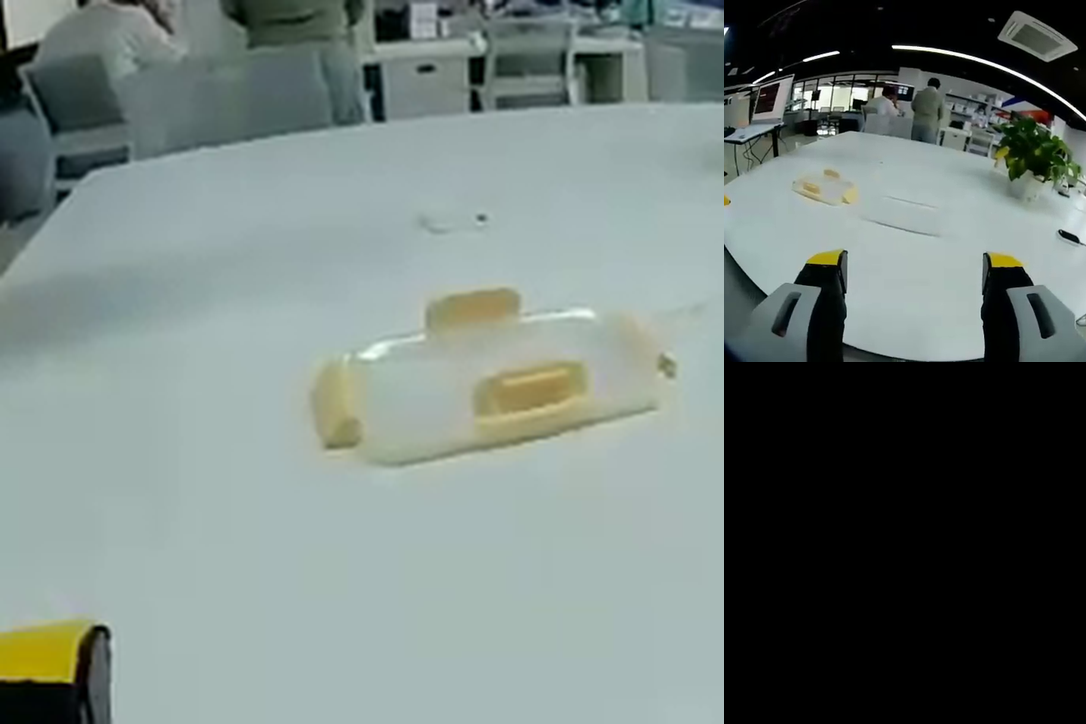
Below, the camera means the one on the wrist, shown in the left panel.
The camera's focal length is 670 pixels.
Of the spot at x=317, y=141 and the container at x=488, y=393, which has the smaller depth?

container at x=488, y=393

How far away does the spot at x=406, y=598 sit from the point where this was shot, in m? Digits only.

0.256

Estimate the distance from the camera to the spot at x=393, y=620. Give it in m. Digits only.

0.246

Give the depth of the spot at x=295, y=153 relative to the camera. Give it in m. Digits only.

1.019

